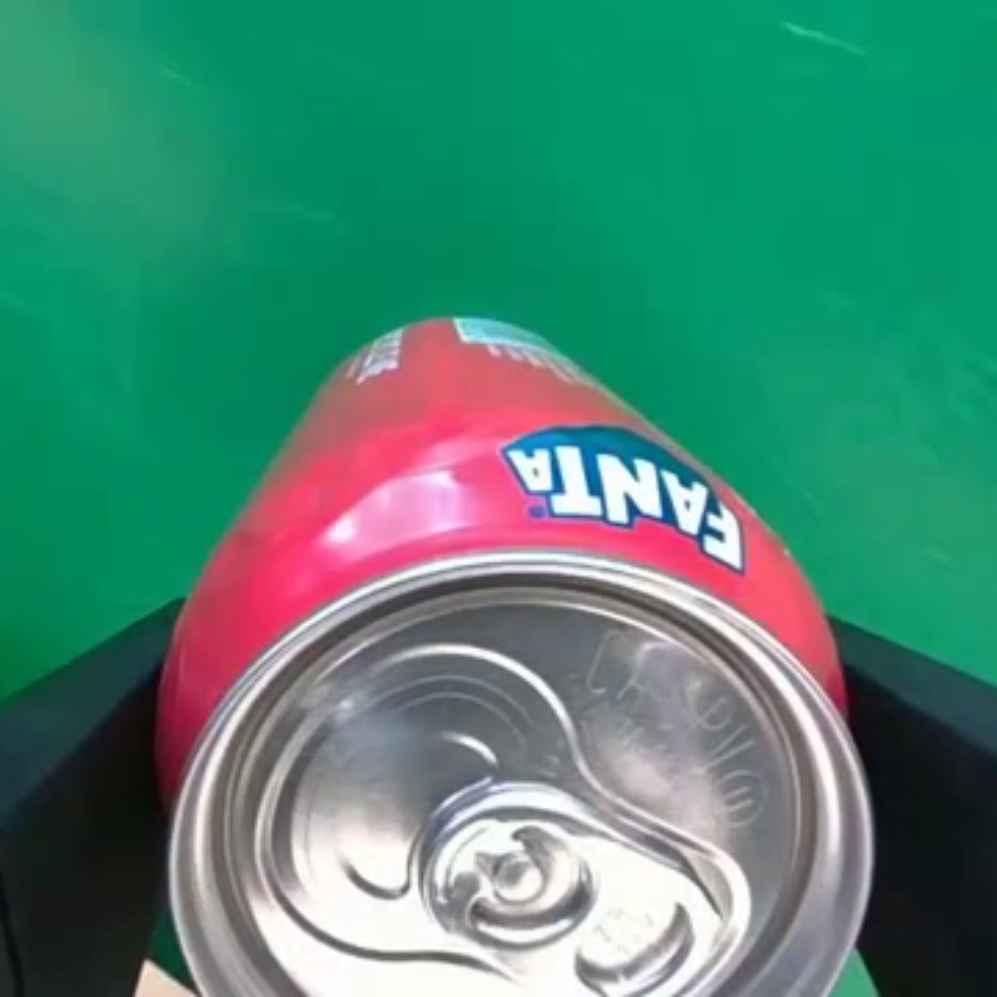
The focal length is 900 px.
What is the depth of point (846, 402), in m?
0.175
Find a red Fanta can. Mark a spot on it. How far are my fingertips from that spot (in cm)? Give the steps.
Where the fingertips would meet: pixel (508, 652), depth ~ 10.9 cm
Red Fanta can: pixel (508, 690), depth ~ 7.0 cm
Forward = object depth - fingertip depth = 7.0 - 10.9 = -3.9 cm
Right of the fingertips ~ -0.4 cm
Down from the fingertips ~ -0.4 cm
Distance = sqrt(forward**2 + right**2 + down**2) = sqrt((-3.9)**2 + (-0.4)**2 + (-0.4)**2) = 3.9 cm
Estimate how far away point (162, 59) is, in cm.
16.9
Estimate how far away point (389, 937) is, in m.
0.075
